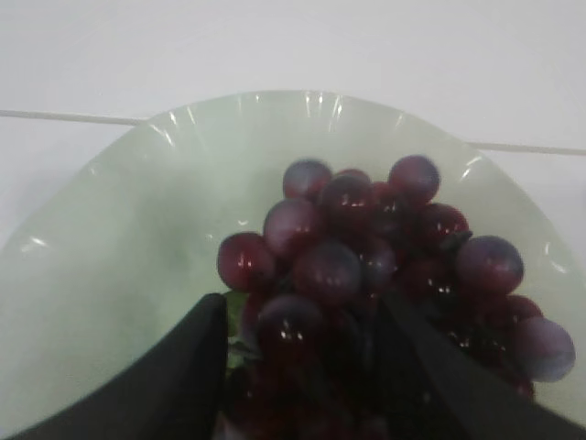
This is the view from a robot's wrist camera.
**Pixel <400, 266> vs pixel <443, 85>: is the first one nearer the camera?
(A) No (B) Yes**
B

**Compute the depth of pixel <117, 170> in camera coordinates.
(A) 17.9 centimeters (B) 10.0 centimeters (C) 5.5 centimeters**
A

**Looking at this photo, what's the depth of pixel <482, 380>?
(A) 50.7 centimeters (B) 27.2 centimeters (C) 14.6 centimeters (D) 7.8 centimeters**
D

